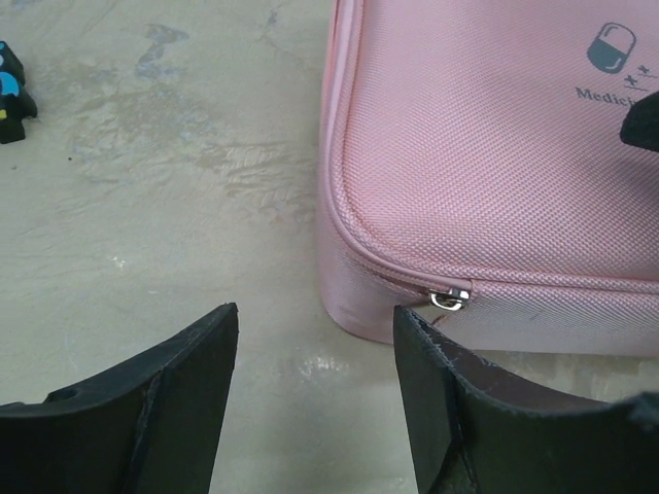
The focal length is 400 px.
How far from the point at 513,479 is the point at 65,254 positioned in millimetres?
240

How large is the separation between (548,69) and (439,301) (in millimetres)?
116

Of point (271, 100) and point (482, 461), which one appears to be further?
point (271, 100)

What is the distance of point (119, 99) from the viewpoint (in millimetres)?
267

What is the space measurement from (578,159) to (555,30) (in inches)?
2.98

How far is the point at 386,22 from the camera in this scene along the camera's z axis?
0.173 meters

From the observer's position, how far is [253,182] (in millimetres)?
247

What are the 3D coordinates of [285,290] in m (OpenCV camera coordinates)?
(-0.027, 0.022, 0.219)

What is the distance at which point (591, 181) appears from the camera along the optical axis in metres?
0.143

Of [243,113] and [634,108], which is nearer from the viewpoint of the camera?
[634,108]

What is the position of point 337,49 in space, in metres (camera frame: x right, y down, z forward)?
(0.000, -0.085, 0.169)

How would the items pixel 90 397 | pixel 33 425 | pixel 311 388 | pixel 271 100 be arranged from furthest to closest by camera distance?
pixel 271 100 > pixel 311 388 > pixel 90 397 > pixel 33 425

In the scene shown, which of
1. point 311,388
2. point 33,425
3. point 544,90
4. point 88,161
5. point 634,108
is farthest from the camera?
point 88,161

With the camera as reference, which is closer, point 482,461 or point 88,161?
point 482,461

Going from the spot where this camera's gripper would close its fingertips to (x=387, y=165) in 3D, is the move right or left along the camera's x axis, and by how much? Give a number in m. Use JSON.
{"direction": "right", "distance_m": 0.026}

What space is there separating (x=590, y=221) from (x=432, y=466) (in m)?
0.098

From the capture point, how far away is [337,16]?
0.182m

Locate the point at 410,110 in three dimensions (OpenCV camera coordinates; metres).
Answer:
(0.028, -0.053, 0.152)

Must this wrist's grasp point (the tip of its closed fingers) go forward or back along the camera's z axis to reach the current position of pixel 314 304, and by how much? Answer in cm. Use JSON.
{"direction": "forward", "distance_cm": 6.9}

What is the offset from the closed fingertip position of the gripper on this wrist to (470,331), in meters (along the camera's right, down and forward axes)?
(0.063, 0.009, 0.016)

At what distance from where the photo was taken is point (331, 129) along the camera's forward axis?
0.148 m

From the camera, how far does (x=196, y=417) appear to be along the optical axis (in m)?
0.103

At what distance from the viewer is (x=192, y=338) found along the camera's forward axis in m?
0.110

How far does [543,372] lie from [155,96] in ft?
0.963

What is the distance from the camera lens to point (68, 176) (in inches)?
9.42

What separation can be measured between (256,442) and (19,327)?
5.27 inches

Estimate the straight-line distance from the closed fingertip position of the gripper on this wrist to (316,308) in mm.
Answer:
69
